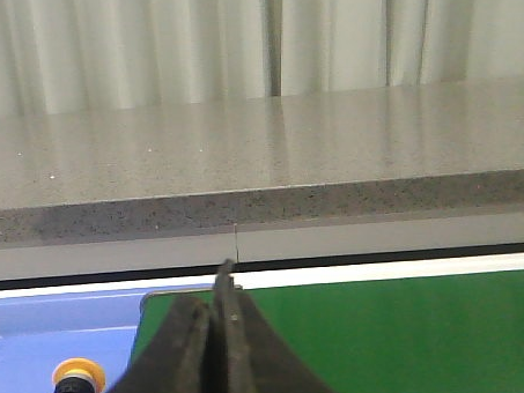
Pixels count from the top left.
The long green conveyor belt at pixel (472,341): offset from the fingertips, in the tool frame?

0.160 meters right, then 0.127 meters down, then 0.194 meters forward

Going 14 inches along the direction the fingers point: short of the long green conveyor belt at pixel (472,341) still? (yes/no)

No

